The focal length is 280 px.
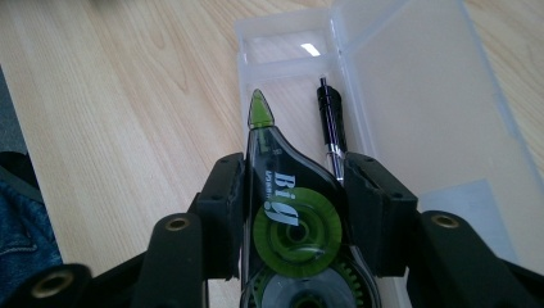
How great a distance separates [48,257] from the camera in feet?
0.71

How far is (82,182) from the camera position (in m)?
0.20

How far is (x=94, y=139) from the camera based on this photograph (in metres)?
0.20

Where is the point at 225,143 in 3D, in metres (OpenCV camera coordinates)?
(-0.033, -0.008, 0.197)

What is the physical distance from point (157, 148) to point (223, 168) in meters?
0.13

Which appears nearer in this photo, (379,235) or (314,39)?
(379,235)

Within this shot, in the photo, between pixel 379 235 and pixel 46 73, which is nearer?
pixel 379 235

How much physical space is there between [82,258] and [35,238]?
8.7 centimetres

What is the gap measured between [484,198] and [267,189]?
0.10 metres

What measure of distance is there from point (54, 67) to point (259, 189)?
24.0 cm

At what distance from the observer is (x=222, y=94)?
21.0 cm

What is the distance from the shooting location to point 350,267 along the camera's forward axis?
84mm

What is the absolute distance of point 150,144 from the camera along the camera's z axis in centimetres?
20.1

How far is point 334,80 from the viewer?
20.6cm

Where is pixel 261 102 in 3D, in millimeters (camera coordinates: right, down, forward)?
(-4, -18, 98)

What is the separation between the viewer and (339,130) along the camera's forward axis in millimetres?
185

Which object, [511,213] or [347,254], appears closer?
[347,254]
